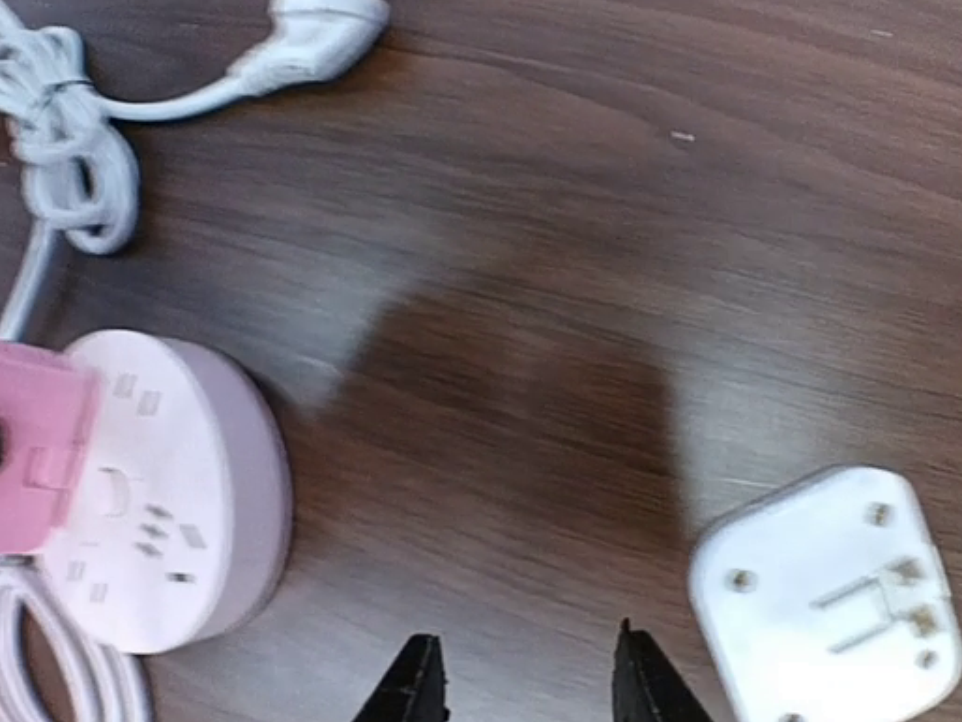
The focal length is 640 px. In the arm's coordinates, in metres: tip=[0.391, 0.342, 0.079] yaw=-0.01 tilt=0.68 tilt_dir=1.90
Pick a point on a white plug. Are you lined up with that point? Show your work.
White plug: at (328, 19)
Where the gripper would land if lowered straight down: (593, 590)
Error right in the image ≈ -0.070 m
Error up in the image ≈ 0.165 m
Image right, in the arm's axes = (cos(yaw), sin(yaw)) = (cos(-0.01), sin(-0.01)) = (1.000, -0.010)
Image up, in the arm's axes = (-sin(yaw), cos(yaw)) = (0.010, 1.000)
Move = error right × image right + error up × image up = -0.070 × (1.000, -0.010) + 0.165 × (0.010, 1.000) = (-0.068, 0.166) m
Target = tip + move = (0.391, 0.342) + (-0.068, 0.166) = (0.323, 0.508) m
Distance to move = √((-0.068)² + 0.166²) = 0.179 m
Lined up (within 0.02 m)? 0.179 ≥ 0.02, so no
